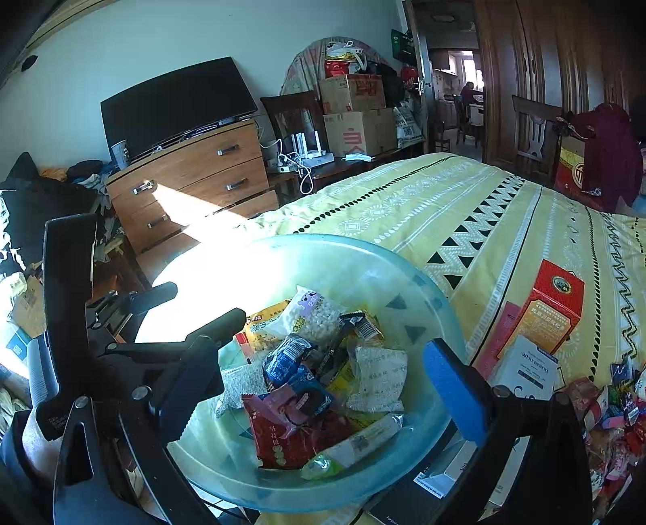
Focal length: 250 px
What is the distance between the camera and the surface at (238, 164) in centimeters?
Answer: 104.4
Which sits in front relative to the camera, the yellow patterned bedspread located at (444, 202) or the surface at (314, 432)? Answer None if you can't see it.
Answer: surface at (314, 432)
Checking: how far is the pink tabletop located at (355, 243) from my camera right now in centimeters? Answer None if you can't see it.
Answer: None
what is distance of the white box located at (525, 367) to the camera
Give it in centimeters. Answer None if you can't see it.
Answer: 14.9
